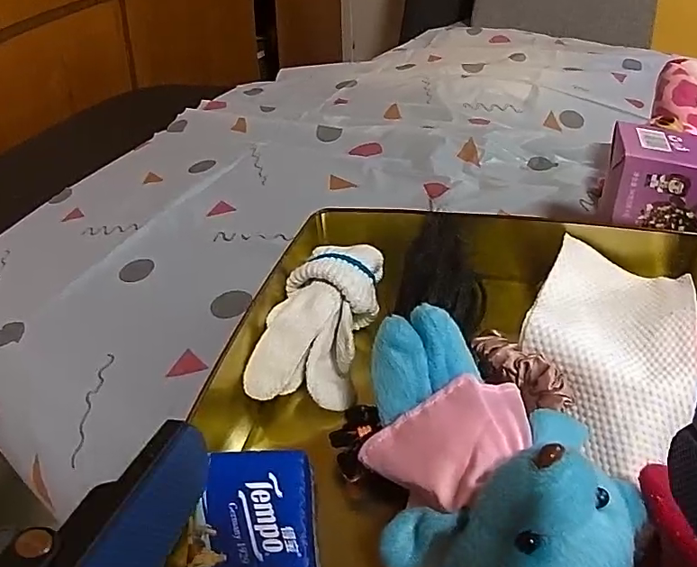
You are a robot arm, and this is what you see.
Weighing the surface at column 334, row 532 against the surface at column 225, row 324 for camera distance, the nearer is the surface at column 334, row 532.
Of the surface at column 200, row 71 and the surface at column 88, row 391, the more remote from the camera is the surface at column 200, row 71.
Looking through the camera, the surface at column 194, row 351 is about 357 mm away.
The camera is separated from the surface at column 440, row 528 by 191 mm.
The segment joining the surface at column 194, row 351 and the surface at column 200, row 71 has a length of 951 mm.
